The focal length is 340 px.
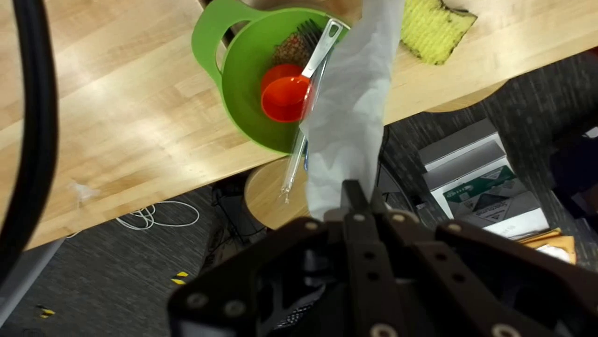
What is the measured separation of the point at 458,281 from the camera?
0.287 feet

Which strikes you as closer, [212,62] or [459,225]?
[459,225]

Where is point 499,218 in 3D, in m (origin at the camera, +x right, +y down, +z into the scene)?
(0.762, 0.191, 1.307)

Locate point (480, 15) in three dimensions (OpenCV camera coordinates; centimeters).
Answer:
(22.7, -19.3, 43.1)

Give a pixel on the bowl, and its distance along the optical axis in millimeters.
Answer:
(240, 100), 461 millimeters

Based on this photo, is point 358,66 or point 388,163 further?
point 388,163

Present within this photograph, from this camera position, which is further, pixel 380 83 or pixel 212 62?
pixel 212 62

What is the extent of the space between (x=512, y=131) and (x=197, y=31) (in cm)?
175.4

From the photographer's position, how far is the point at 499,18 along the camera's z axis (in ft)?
1.42

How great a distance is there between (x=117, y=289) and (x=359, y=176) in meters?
3.08

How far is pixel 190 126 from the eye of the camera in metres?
0.55

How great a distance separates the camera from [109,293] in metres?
2.72

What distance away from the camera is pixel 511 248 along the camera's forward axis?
109 millimetres

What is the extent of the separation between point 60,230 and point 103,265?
2120mm

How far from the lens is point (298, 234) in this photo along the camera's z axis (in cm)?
11.4

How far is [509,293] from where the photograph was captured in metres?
0.10

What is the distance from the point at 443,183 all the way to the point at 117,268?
233.6cm

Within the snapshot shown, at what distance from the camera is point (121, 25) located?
0.45 metres
